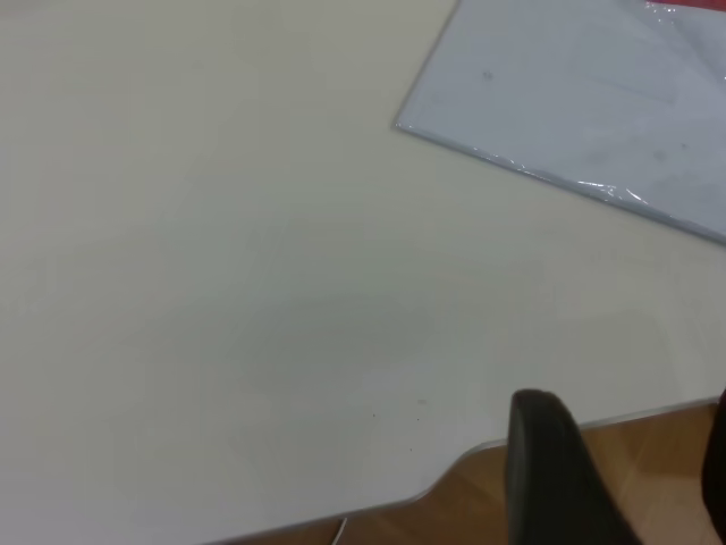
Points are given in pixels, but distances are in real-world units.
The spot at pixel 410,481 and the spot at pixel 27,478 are 9 inches apart.
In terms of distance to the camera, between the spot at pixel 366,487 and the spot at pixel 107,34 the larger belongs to the spot at pixel 107,34.
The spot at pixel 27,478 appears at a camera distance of 17 inches.
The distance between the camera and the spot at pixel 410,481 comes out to 17 inches.
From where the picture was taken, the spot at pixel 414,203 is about 21 inches away.
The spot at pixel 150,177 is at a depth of 21 inches.
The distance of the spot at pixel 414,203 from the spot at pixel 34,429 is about 12 inches.
